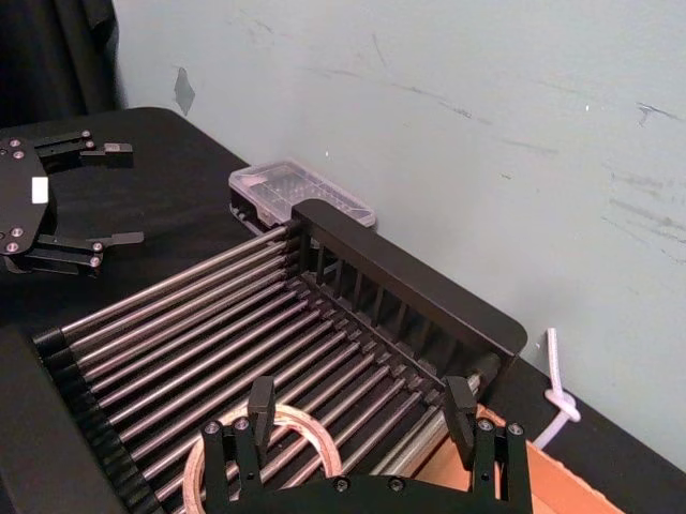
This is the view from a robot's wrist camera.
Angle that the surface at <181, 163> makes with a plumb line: 90 degrees
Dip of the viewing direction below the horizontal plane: 38 degrees
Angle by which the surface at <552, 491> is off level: 88 degrees
